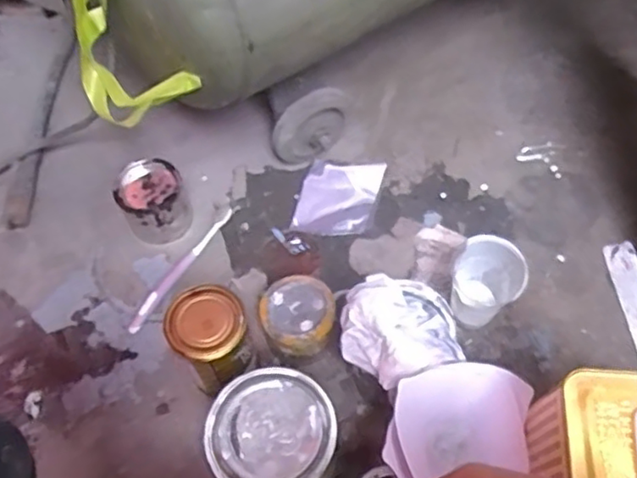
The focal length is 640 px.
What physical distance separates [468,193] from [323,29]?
0.314 meters

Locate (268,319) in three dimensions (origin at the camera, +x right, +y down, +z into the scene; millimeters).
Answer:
(-50, 80, 647)

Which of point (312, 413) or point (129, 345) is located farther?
point (129, 345)

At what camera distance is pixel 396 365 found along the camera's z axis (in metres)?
0.543

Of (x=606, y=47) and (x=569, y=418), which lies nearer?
(x=569, y=418)

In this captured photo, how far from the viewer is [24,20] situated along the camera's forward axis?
3.193 feet

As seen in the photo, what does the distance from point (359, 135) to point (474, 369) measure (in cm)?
39.8

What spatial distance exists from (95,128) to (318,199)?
301 mm

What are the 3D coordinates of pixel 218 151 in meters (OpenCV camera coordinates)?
(-0.130, -0.116, 0.856)

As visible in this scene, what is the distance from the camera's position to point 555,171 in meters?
0.816

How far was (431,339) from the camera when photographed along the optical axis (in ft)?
1.865

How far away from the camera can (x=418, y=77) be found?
0.868 meters

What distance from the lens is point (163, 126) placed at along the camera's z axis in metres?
0.846

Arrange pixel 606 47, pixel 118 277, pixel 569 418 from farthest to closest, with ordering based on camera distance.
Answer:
pixel 606 47 > pixel 118 277 > pixel 569 418

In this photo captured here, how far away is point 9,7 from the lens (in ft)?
3.139

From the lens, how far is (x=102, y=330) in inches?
28.80

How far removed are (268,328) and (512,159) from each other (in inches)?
16.07

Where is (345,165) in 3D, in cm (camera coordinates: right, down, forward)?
(3.4, -9.4, 81.7)

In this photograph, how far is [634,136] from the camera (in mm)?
838

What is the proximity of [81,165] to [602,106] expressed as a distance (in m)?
0.704

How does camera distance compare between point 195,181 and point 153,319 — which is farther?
point 195,181

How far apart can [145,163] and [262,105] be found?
17.7 cm

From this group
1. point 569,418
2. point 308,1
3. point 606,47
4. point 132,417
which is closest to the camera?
point 569,418
